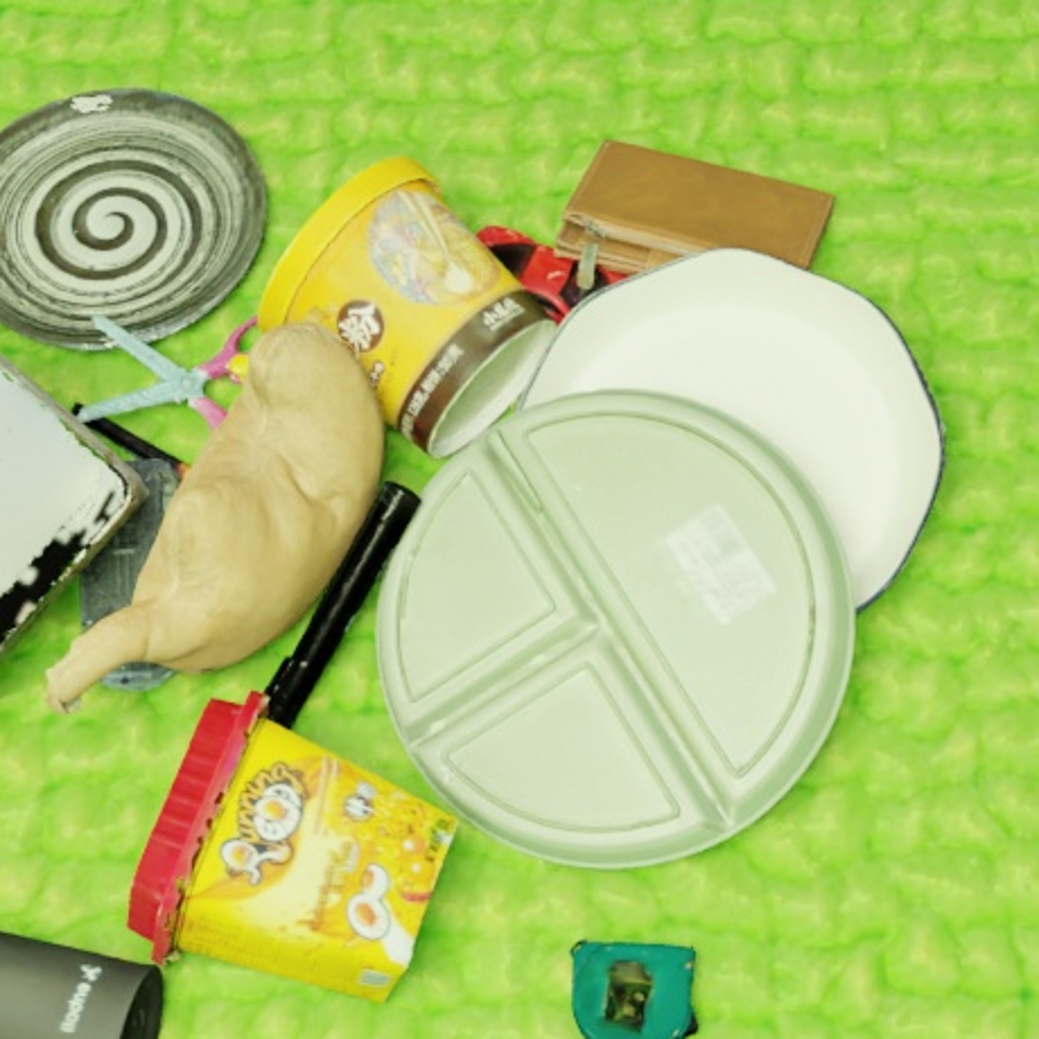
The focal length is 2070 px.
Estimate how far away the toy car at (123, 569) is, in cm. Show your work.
Edges: (132, 458), (123, 690)
Physical span ≈ 11.7 cm
Apparent span = √((132 - 123)² + (690 - 458)²) = 232 px
Distance from the camera = focal length × physical span / apparent span = 2070 × 11.7 / 232 = 104.4 cm
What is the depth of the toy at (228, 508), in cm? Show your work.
Edges: (309, 322), (65, 710)
Physical span ≈ 21.7 cm
Apparent span = √((309 - 65)² + (710 - 322)²) = 458 px
Distance from the camera = focal length × physical span / apparent span = 2070 × 21.7 / 458 = 98.1 cm
